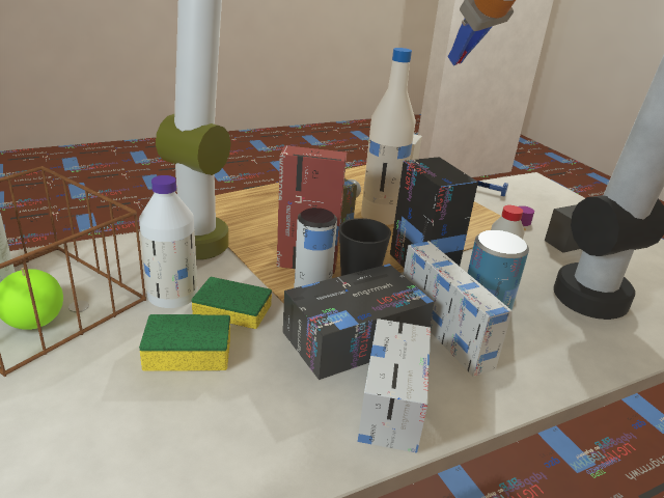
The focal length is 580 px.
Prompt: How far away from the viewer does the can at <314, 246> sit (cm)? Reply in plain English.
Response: Close to 76.3 centimetres.

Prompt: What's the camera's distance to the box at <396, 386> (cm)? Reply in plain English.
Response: That's 59.1 centimetres.

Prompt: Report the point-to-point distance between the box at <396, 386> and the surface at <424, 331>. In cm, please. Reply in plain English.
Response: Straight line: 10.3 centimetres.

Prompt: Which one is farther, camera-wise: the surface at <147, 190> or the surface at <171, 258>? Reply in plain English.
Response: the surface at <147, 190>

